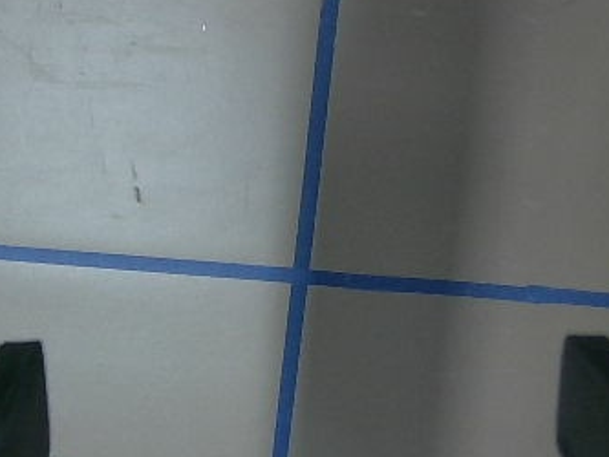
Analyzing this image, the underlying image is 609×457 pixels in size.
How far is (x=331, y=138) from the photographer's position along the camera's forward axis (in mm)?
493

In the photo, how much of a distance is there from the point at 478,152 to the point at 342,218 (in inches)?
3.42

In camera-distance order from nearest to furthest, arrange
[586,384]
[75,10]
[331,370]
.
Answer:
[586,384]
[75,10]
[331,370]

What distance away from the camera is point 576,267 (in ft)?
1.740

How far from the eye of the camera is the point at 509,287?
0.533 meters

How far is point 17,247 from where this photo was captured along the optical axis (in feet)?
1.669

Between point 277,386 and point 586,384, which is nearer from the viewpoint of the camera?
point 586,384

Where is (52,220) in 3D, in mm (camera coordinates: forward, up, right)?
(503, 5, -151)

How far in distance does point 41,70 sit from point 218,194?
12.5 cm

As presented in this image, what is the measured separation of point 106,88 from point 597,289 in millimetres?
316

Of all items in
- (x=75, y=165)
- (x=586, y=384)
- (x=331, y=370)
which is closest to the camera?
(x=586, y=384)

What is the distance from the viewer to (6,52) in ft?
1.527

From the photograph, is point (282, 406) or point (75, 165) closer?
point (75, 165)

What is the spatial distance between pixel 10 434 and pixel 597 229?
454mm

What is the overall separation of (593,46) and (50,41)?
0.304 metres

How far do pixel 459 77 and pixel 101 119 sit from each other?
20.5cm

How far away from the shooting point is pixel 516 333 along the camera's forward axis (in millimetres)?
545

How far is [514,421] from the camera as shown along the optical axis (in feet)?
1.860

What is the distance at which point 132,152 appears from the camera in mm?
491

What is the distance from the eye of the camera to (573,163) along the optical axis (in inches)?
19.92

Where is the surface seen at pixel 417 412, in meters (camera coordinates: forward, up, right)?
(0.561, -0.115, 0.071)

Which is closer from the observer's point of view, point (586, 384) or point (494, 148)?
point (586, 384)

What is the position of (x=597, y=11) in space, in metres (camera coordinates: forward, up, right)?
(0.475, 0.120, 0.161)
